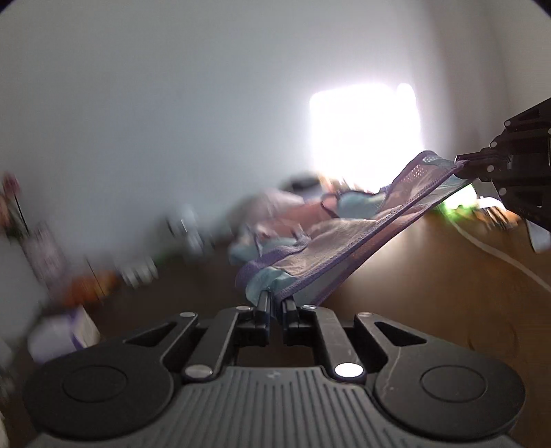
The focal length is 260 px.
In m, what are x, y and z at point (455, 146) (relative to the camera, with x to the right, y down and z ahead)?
(0.659, -0.322, 0.746)

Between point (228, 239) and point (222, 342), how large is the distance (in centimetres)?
61.7

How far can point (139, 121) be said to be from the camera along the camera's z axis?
56.6 cm

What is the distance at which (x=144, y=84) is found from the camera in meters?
0.525

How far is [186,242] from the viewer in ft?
2.046

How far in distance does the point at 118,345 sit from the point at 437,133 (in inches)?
38.36

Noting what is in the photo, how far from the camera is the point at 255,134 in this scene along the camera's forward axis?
64.4 cm

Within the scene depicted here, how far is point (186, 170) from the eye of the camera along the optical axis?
0.647 metres

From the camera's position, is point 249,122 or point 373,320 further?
point 249,122

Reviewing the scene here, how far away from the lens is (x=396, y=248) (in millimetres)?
449

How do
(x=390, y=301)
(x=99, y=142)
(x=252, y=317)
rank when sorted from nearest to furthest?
(x=252, y=317)
(x=390, y=301)
(x=99, y=142)

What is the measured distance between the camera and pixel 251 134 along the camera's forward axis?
25.31 inches

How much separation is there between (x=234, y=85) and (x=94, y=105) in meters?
0.398

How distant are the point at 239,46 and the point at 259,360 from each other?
693 millimetres

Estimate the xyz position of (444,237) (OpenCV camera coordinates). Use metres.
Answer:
(0.328, 0.009, 0.428)

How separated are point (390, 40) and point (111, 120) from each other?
2.792ft

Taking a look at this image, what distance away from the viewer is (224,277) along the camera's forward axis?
0.515 m

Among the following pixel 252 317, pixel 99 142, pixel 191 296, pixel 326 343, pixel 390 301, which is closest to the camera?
pixel 326 343

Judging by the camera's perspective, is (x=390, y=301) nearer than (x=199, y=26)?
Yes

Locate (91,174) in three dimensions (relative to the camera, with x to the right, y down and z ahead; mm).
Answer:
(-531, -168, 586)

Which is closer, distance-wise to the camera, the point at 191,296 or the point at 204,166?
the point at 191,296

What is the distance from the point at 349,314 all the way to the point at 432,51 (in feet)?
2.933

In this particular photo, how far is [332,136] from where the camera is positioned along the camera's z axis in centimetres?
68.0
